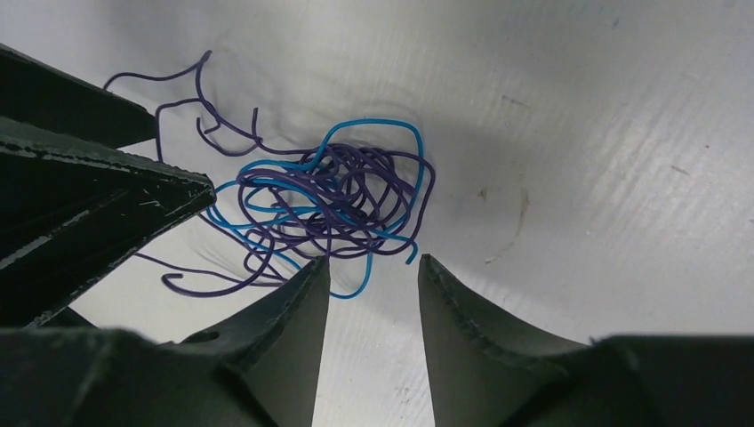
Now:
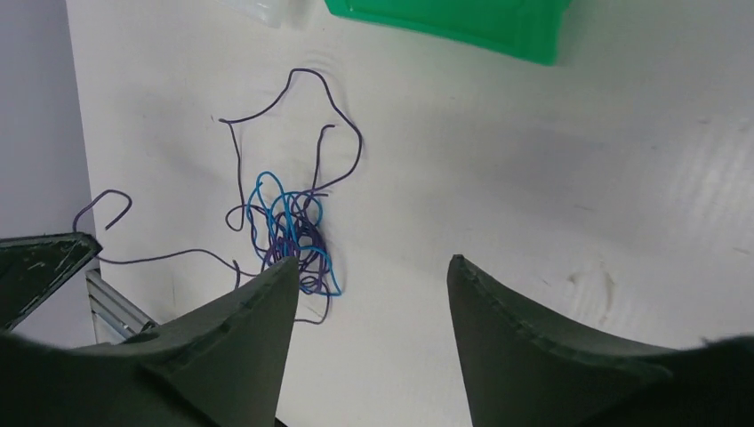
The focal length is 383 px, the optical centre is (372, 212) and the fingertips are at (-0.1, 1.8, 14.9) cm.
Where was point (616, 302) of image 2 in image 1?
[525, 225]
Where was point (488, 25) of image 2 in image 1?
out of view
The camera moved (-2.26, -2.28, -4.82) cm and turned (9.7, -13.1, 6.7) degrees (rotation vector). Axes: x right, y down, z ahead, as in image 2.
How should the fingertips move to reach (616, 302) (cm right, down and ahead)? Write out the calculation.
In image 1: (525, 225)
Lens distortion: small, but the shift is too small to rely on once the turn is undone
Estimated depth ≈ 18.0 cm
Right of the camera ≈ 11.7 cm
Down from the camera ≈ 4.3 cm
Offset = (right, down, depth) - fingertips = (11.7, 4.3, 18.0) - (-0.1, 1.8, 14.9) = (11.8, 2.5, 3.1) cm
Between the fingers? no
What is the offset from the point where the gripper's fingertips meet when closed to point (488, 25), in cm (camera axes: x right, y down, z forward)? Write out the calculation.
In image 1: out of view, so can't triangulate
Estimated depth ≈ 15.1 cm
Right of the camera = (x - centre x) × depth / focal length = (488 - 372) × 15.1 / 383 = 4.6 cm
Down from the camera = (y - centre y) × depth / focal length = (25 - 212) × 15.1 / 383 = -7.4 cm
Offset = (right, down, depth) - fingertips = (4.6, -7.4, 15.1) - (-0.1, 1.8, 14.9) = (4.7, -9.2, 0.2) cm
Between the fingers? no
